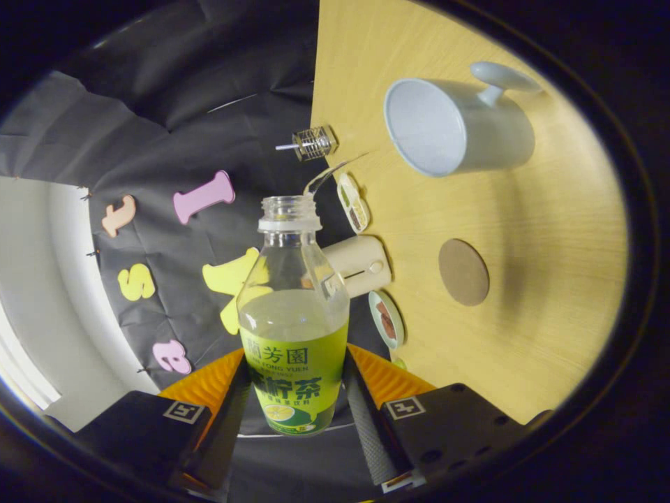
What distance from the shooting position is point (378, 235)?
68.8 centimetres

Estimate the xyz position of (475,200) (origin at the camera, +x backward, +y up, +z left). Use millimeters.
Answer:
(-217, 66, -167)

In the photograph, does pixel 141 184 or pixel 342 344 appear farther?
pixel 141 184

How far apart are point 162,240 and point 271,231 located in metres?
0.984

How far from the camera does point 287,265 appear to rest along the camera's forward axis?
0.318ft

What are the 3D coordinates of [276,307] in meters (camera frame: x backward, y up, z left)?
(-0.090, -0.027, 0.024)

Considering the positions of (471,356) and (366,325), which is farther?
(366,325)

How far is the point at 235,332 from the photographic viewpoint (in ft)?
2.739

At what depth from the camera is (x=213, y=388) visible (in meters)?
0.071

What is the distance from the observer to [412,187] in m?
0.358

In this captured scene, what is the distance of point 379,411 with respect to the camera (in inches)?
2.52

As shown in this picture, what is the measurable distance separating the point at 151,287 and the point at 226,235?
0.506m

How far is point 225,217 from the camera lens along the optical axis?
0.790 m

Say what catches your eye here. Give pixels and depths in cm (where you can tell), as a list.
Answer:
- uncapped clear bottle [293, 307]
- cream-coloured box [359, 264]: 54.4 cm
- white cup [454, 126]
- round brown coaster [463, 272]: 29.7 cm
- wooden table [542, 334]

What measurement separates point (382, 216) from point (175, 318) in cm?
99.4

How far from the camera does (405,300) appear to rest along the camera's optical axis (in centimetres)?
64.3

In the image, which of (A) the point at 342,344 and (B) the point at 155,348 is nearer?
(A) the point at 342,344

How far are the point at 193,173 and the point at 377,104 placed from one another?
0.815 m
